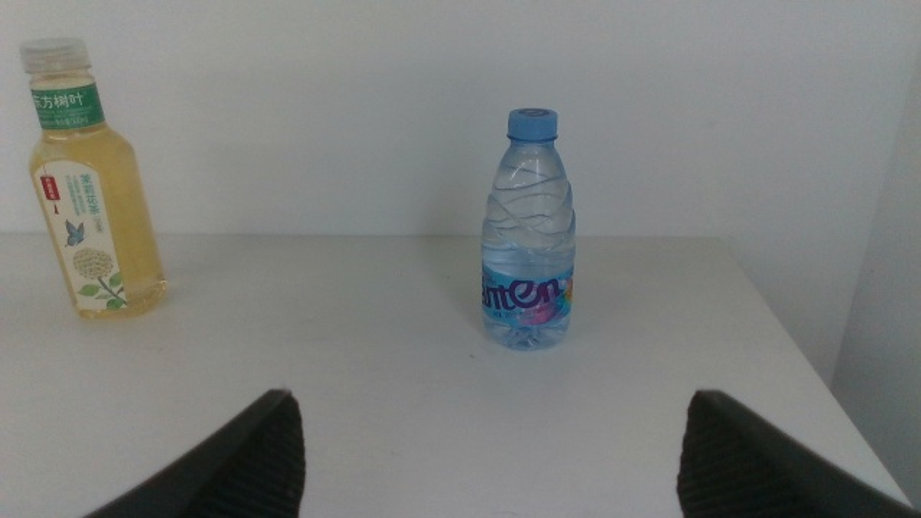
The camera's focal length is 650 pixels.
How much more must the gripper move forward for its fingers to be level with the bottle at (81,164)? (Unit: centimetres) About 34.9 cm.
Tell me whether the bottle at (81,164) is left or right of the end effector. Left.
